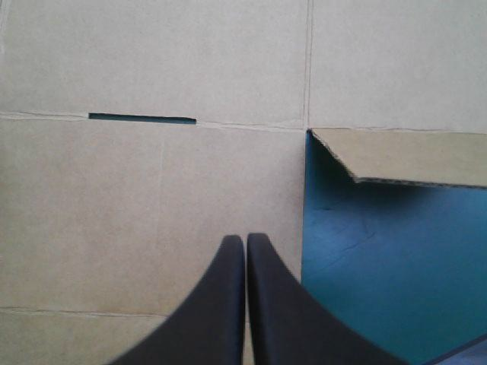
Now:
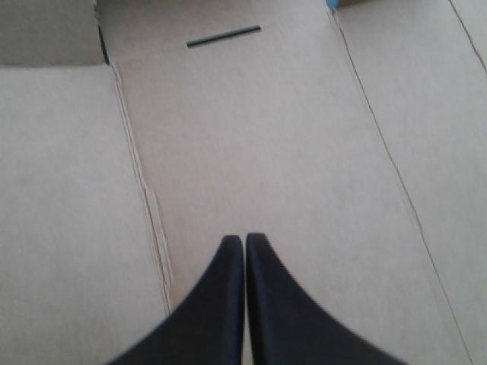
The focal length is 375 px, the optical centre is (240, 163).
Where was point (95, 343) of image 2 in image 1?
[74, 187]
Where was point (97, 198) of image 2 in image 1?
[44, 33]
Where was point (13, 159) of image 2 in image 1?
out of view
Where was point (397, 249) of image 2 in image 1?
[413, 26]
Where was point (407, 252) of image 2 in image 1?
[426, 28]
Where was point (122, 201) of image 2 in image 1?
[73, 31]
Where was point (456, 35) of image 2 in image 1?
out of view
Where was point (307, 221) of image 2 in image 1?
[299, 16]
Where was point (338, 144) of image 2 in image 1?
out of view
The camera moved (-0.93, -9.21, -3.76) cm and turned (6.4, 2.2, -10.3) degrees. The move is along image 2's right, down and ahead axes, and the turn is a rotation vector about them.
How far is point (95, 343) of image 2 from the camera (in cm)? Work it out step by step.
In image 1: (74, 187)
Lens distortion: small
With the camera's turn undone = (74, 187) rotated by (-6.4, -2.2, 10.3) degrees = (49, 198)
Shift in y = 198 - 343 = -145 px
Pixels from centre = 198 - 163 = 35 px
Depth = (focal length * move down - pixels from centre * move ahead) / shift = (375 * (-9.21) - 35 * (-3.76)) / (-145) = (-3453.75 - (-131.6)) / (-145) = -3322.15 / (-145) = 22.9 cm
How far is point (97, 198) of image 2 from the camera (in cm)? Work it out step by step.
In image 1: (44, 33)
Lens distortion: small
With the camera's turn undone = (44, 33) rotated by (-6.4, -2.2, 10.3) degrees = (55, 43)
Shift in y = 43 - 198 = -155 px
Pixels from centre = 43 - 163 = -120 px
Depth = (focal length * move down - pixels from centre * move ahead) / shift = (375 * (-9.21) - (-120) * (-3.76)) / (-155) = (-3453.75 - 451.2) / (-155) = -3904.95 / (-155) = 25.2 cm
